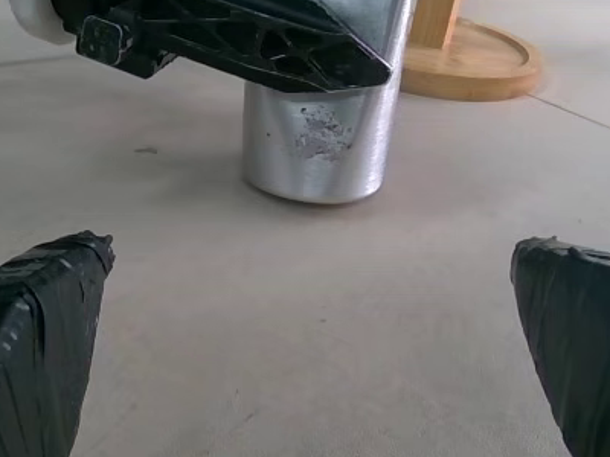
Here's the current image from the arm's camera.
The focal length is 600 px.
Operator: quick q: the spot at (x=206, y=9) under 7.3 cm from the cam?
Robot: no
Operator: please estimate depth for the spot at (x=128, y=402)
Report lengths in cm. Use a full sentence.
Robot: Seen from the camera, the spot at (x=128, y=402) lies at a depth of 13.3 cm.
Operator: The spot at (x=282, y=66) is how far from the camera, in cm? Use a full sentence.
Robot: From where the picture was taken, the spot at (x=282, y=66) is about 16.8 cm away.
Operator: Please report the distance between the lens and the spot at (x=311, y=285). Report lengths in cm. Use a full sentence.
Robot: The distance from the camera to the spot at (x=311, y=285) is 17.5 cm.
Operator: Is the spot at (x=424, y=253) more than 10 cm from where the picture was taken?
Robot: yes
